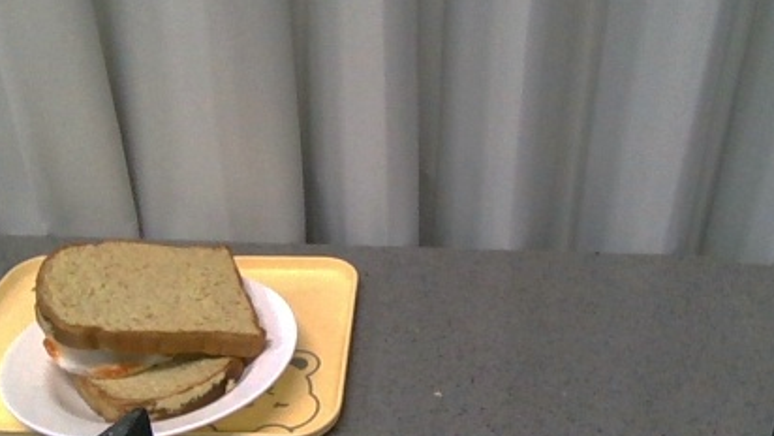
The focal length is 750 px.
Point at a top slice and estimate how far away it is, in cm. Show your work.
Pixel: (130, 297)
Endpoints: (36, 294), (248, 301)
Apparent size = √((248 - 36)² + (301 - 294)²) = 212 px
Real size ≈ 13.7 cm
Depth = focal length · real size / apparent size = 750 · 13.7 / 212 = 48.5 cm
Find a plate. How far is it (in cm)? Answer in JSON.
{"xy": [38, 393], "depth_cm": 49.4}
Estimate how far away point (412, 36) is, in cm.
64.0
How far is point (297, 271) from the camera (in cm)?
68.1
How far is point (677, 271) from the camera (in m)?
0.685
